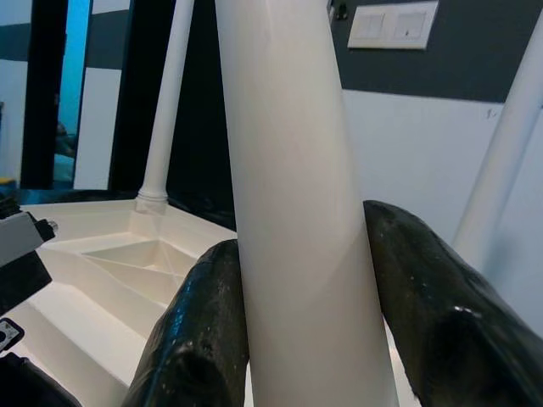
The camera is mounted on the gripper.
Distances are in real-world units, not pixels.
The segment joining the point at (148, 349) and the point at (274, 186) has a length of 41 millimetres.
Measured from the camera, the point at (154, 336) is 62 millimetres away.
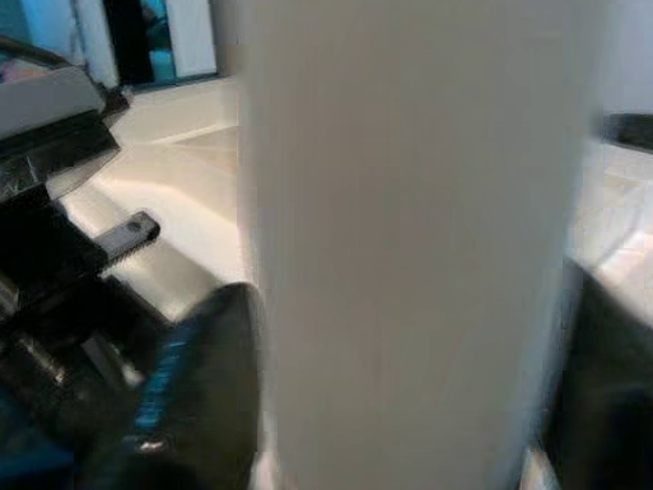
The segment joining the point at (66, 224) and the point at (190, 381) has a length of 122 millimetres.
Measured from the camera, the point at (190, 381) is 66 millimetres away.
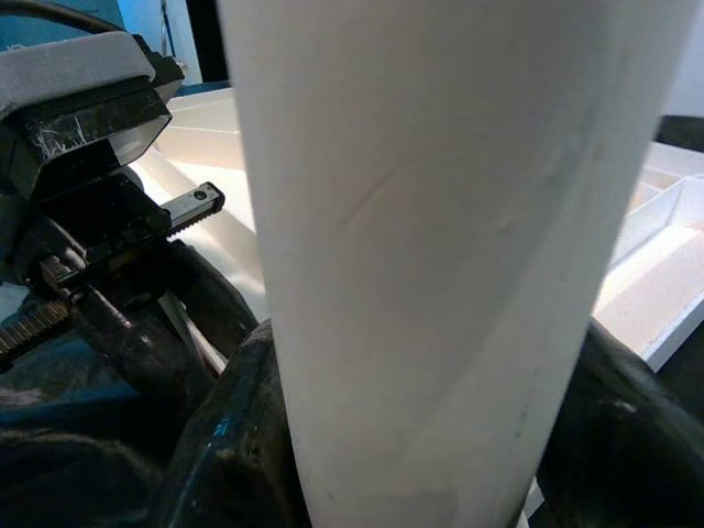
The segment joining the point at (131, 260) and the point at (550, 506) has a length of 135 millimetres.
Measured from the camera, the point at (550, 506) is 63 millimetres away.
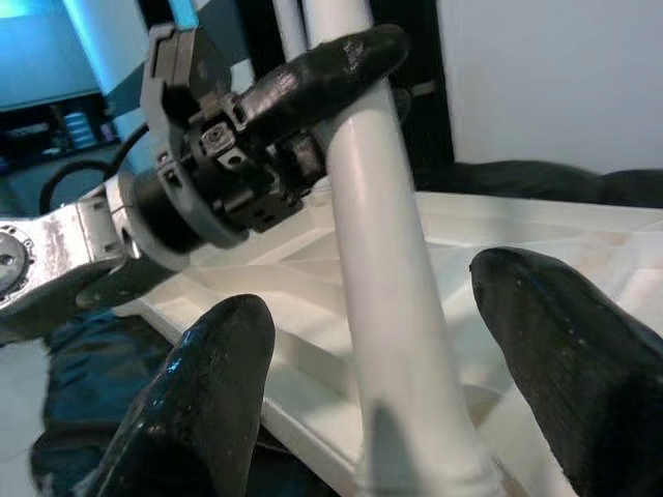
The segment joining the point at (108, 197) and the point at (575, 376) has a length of 191 millimetres.
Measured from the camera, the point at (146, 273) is 195 millimetres away.
